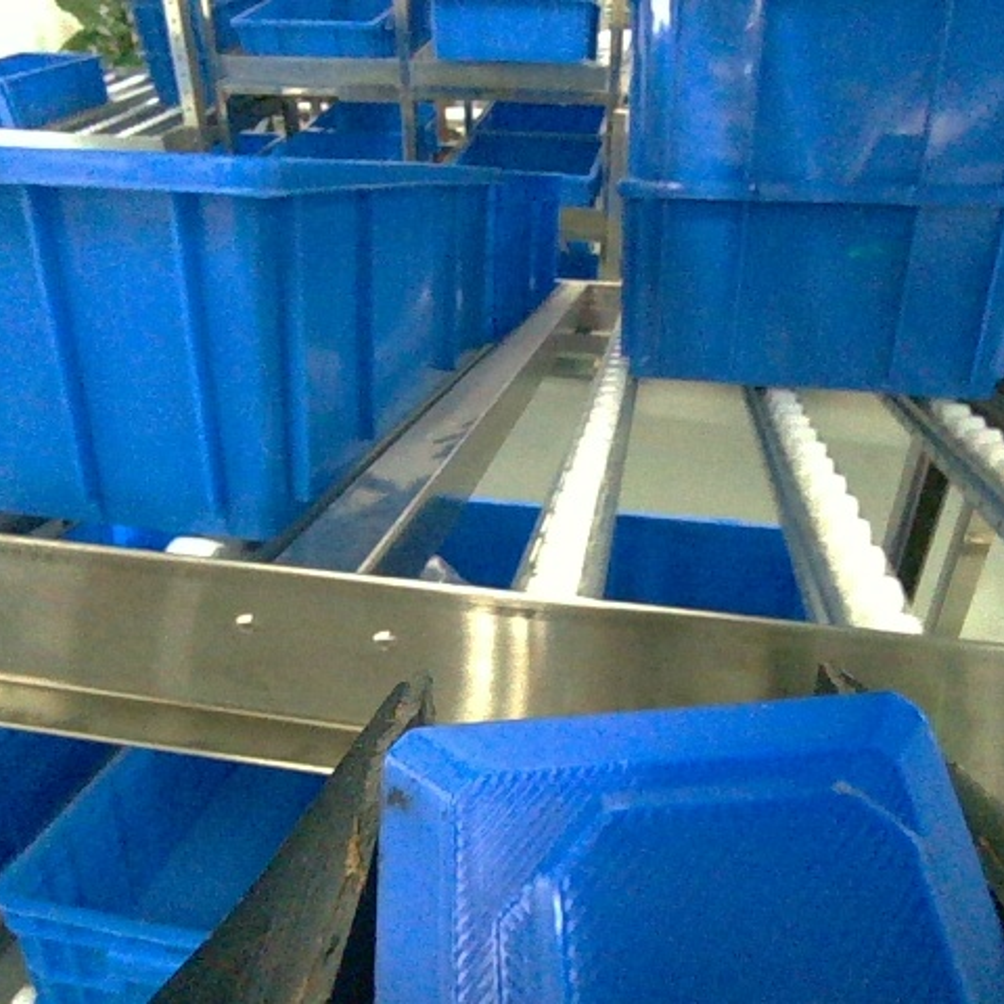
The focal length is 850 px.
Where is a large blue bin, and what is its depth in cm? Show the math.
Location: (134, 339)
Edges: (192, 531), (209, 157)
Apparent span = sqrt((209 - 192)^2 + (531 - 157)^2) = 374 px
Physical span: about 16.5 cm
Distance from the camera = focal length * physical span / apparent span = 850 * 16.5 / 374 = 37.5 cm
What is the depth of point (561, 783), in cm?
6.3
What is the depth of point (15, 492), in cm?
40.4
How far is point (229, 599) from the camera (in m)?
0.34
